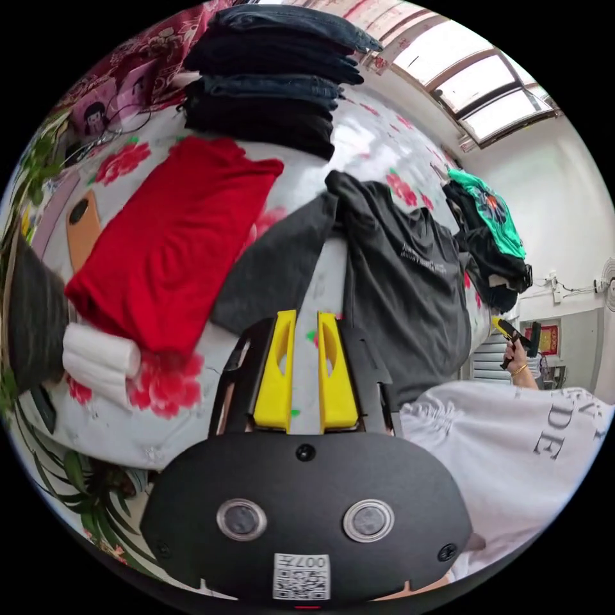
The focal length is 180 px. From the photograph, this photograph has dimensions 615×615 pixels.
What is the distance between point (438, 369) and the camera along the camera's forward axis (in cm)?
37.6

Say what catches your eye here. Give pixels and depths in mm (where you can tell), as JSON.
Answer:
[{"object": "white roll", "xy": [99, 365]}, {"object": "bed", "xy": [192, 436], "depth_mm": 177}, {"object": "dark gray long sleeve", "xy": [403, 282], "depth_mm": 355}]

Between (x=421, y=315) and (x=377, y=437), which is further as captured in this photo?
(x=421, y=315)

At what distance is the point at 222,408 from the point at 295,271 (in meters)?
0.23

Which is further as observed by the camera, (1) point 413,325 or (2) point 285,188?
(1) point 413,325

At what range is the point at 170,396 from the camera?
0.18 meters

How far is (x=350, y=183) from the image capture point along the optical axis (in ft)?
1.09

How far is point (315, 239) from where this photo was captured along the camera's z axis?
0.29 metres

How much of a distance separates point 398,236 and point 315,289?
27.0cm

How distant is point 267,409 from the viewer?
0.06 meters

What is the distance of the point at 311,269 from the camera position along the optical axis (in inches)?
11.15

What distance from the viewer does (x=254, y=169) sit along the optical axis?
0.24 meters

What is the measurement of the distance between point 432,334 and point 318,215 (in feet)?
1.25

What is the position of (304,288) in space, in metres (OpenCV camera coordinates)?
(-0.007, -0.036, 0.275)

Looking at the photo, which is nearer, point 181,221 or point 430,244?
point 181,221

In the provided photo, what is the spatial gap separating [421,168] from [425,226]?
1.589 ft

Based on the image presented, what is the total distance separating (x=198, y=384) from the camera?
198 mm

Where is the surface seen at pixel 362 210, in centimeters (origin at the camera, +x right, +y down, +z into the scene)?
(10.7, -20.1, 31.4)
